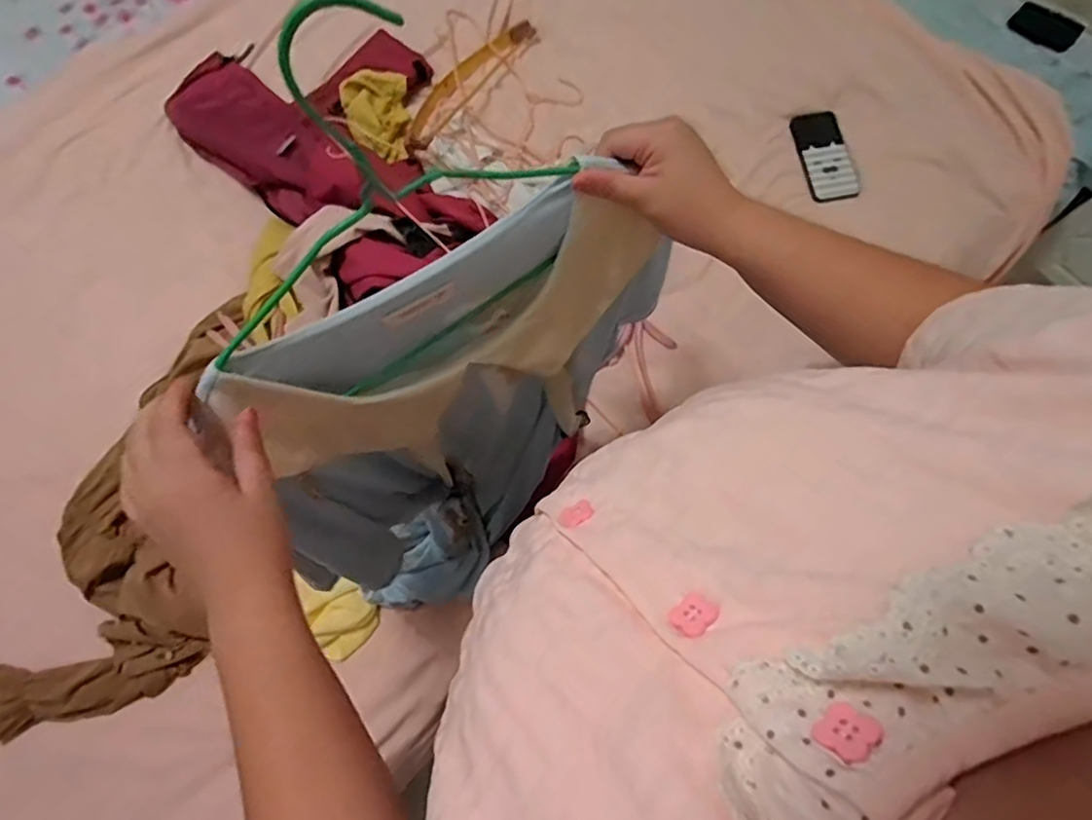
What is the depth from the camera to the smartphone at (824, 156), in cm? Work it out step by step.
Edges: (811, 112), (840, 200)
Actual size across the view ≈ 15.3 cm
Apparent size = √((840 − 811)² + (200 − 112)²) = 93 px
Focal length ≈ 620 px
Depth = focal length × actual size ÷ apparent size = 620 × 15.3 ÷ 93 = 102.0 cm
